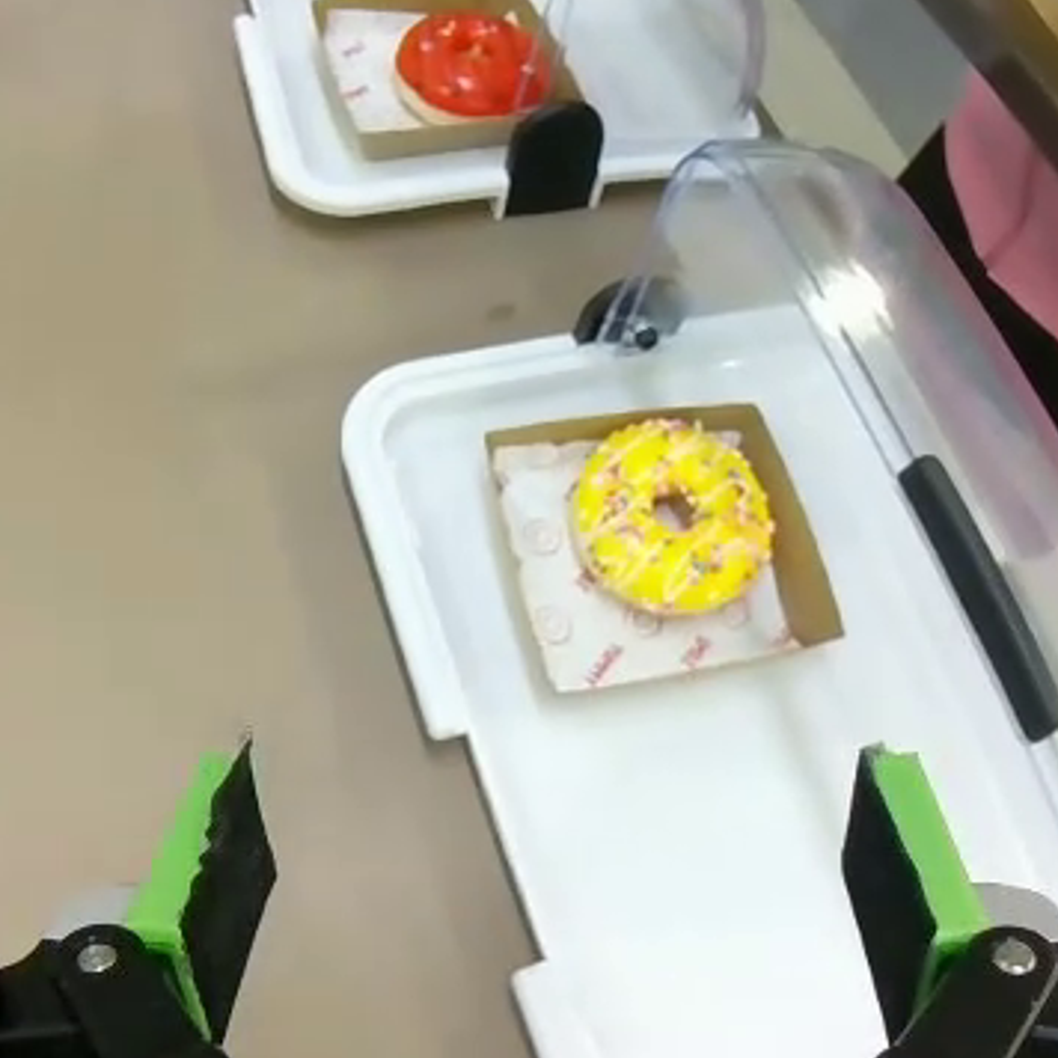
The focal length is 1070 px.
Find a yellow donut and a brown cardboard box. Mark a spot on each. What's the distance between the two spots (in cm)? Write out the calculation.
Yellow donut: at (699, 566), depth ≈ 47.5 cm
Brown cardboard box: at (1050, 16), depth ≈ 44.8 cm
Difference in the image plane ≈ 31.9 cm
Depth difference = 47.5 - 44.8 = 2.7 cm
Distance = sqrt(difference in the image plane^2 + depth difference^2) = sqrt(31.9^2 + 2.7^2) = 32.0 cm
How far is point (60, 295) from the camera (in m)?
0.529
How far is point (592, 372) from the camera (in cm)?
53.4
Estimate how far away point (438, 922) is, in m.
0.413
